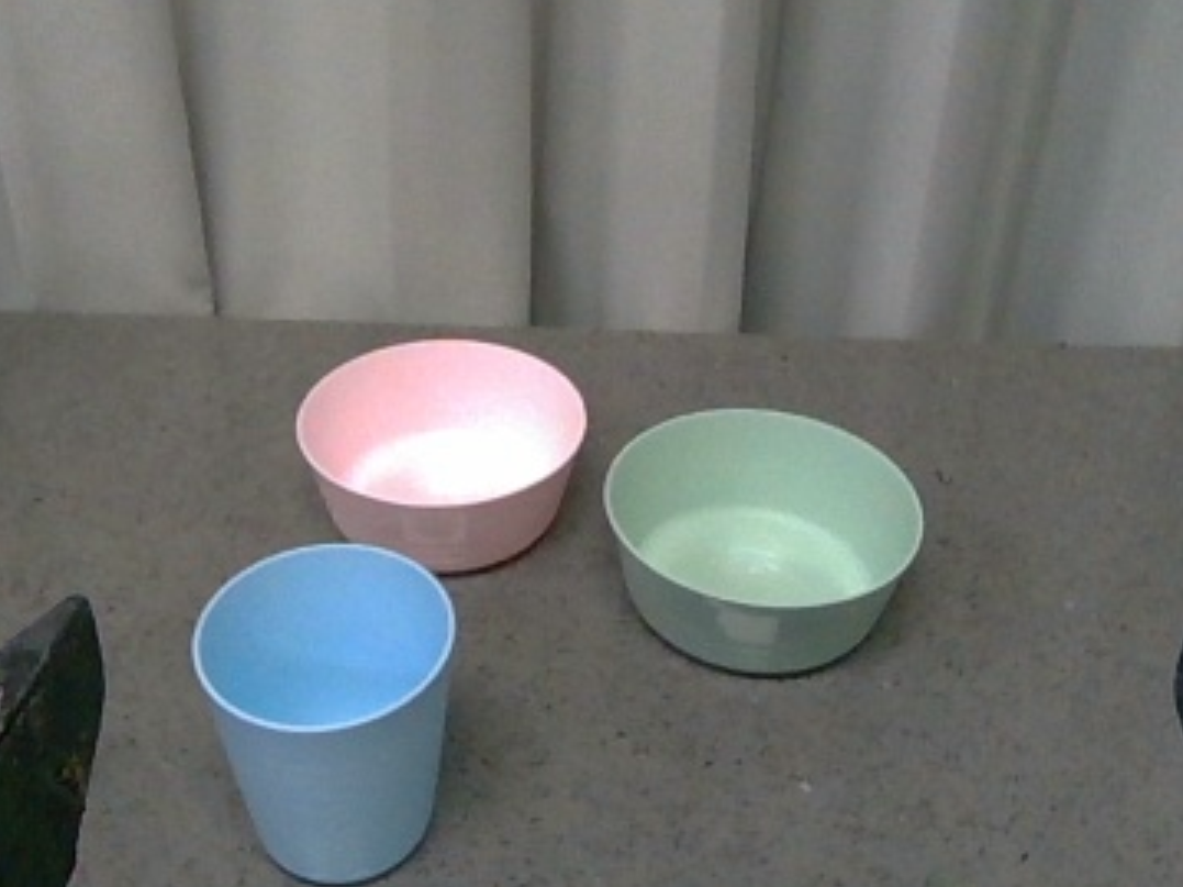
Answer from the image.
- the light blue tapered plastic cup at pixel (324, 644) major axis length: 10.0 cm
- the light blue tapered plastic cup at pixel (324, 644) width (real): 6.3 cm
